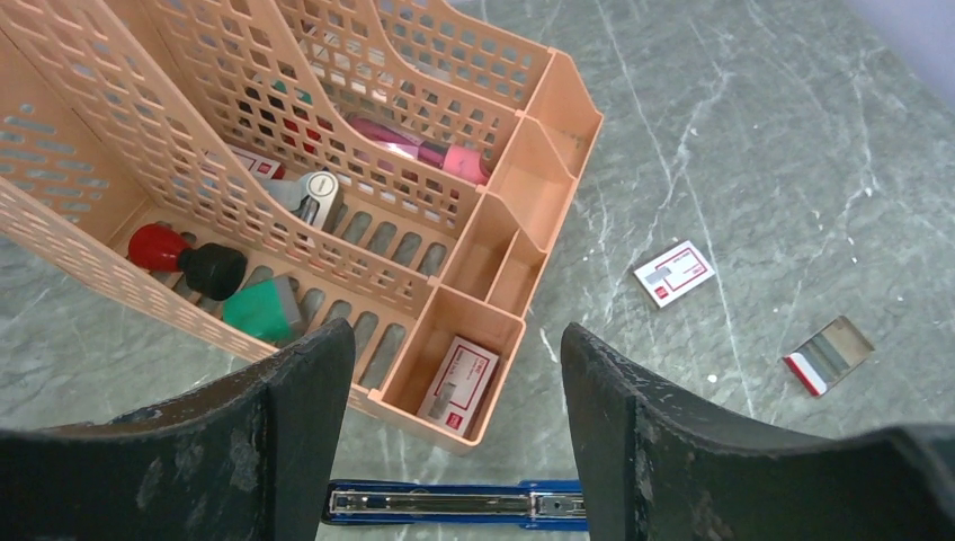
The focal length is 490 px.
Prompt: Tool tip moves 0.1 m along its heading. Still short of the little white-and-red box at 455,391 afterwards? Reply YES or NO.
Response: NO.

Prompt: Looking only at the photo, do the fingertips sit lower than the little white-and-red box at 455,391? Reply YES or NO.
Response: NO.

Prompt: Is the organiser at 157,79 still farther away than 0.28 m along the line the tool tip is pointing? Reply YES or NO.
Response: NO.

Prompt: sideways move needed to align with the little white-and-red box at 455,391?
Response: Lining my fingers up with the little white-and-red box at 455,391 takes a sideways move of 0.010 m to the left.

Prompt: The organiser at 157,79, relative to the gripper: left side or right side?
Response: To bring the tool in line with the organiser at 157,79, nudge it left.

